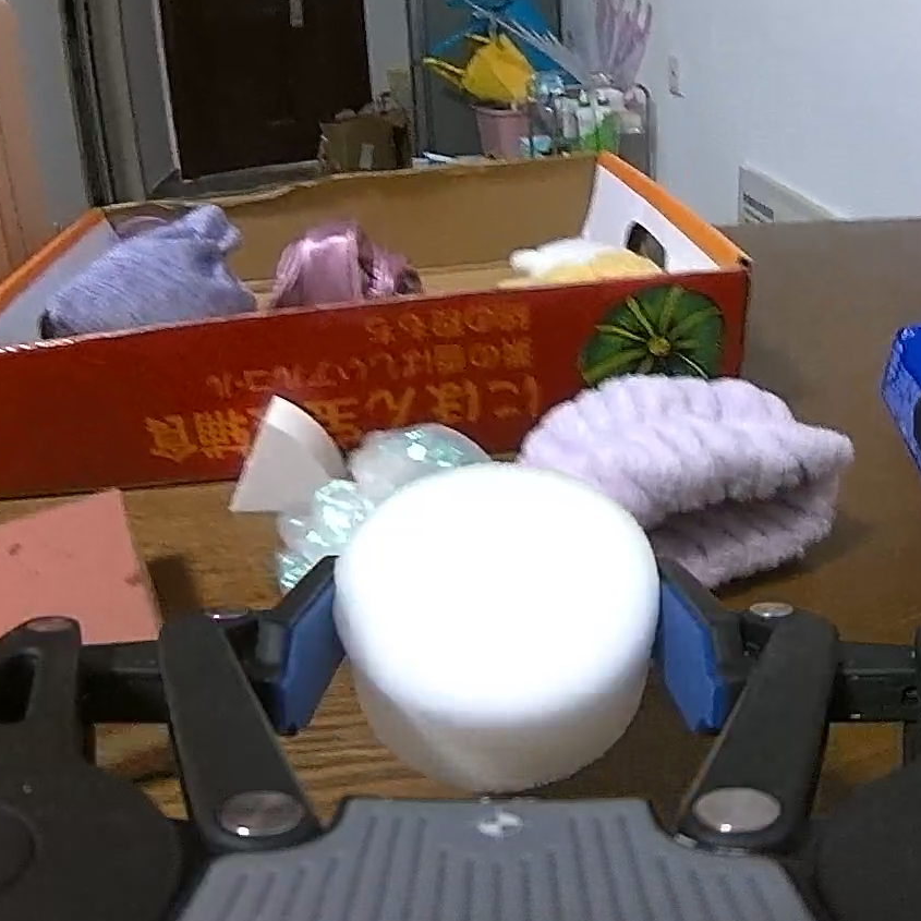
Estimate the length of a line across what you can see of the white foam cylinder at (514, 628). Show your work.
Physical size ≈ 5.2 cm
Opposite edges: (337, 628), (656, 628)
Apparent size = 656 − 337 = 319 px
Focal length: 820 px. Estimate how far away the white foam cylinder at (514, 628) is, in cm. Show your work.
Depth = focal length × physical size ÷ apparent size = 820 × 5.2 ÷ 319 = 13.4 cm
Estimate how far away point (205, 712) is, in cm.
7.6
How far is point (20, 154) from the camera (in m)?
0.45
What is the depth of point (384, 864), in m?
0.05
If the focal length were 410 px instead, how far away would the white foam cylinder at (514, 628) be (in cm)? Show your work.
Depth = focal length × physical size ÷ apparent size = 410 × 5.2 ÷ 319 = 6.7 cm
